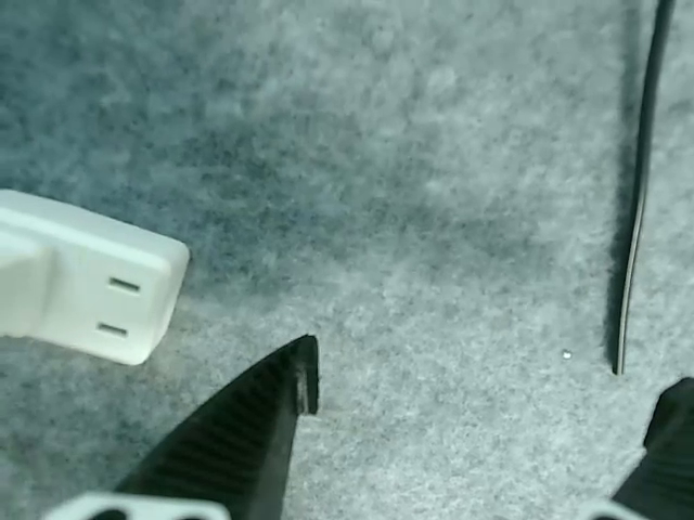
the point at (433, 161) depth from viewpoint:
12.6 cm.
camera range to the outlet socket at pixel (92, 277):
11.0 cm.
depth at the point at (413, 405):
14.8 cm.
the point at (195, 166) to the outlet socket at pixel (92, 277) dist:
3.6 cm.
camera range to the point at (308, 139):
12.3 cm.
